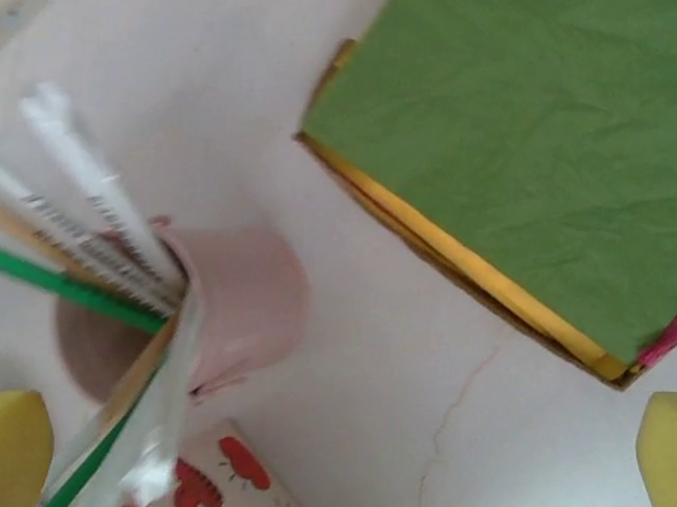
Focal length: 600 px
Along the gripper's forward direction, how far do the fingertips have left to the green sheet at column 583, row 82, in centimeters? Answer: about 20.5 centimeters
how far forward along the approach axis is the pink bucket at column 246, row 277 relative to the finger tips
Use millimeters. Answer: about 194 millimeters
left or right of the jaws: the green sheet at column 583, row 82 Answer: right
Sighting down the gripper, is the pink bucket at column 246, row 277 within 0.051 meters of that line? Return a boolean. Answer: false
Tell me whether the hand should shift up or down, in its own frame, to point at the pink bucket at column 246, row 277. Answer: down
